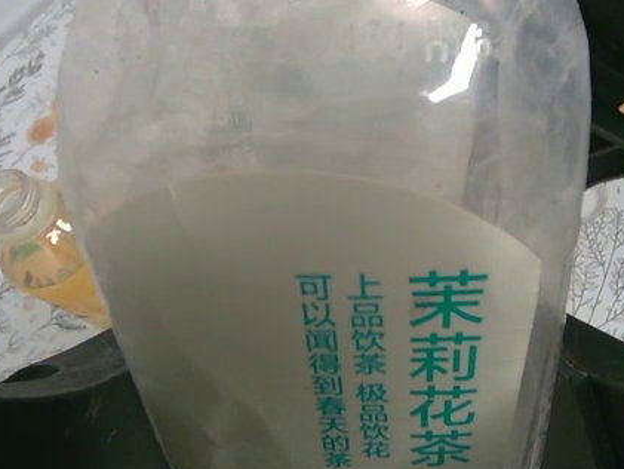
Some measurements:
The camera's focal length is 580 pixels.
The direct distance between the amber-yellow bottle seen at <36, 248> and the spot at <263, 14> works out to 25.1 centimeters.
The additional distance from the camera to the spot at <596, 346>, beyond the spot at <263, 14>, is 3.1 centimeters.
The estimated depth of the amber-yellow bottle seen at <36, 248> from the camera is 27.2 centimeters.
Straight-line distance, the spot at <433, 388> to the spot at <463, 319>: 1.1 centimeters.
The photo places the spot at <28, 144> at a depth of 55.7 centimeters.
